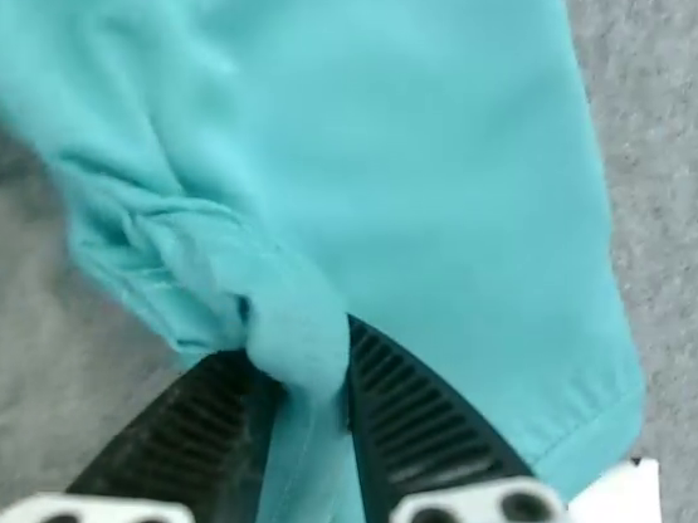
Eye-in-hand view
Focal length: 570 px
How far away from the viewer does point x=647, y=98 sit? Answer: 19.0 centimetres
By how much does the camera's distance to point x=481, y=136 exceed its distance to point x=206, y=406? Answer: 5.5 centimetres
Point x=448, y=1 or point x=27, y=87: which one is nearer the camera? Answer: point x=27, y=87
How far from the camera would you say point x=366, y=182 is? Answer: 14.4 centimetres
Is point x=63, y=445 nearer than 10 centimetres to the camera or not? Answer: no
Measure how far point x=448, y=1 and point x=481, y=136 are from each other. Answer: 3.5 centimetres
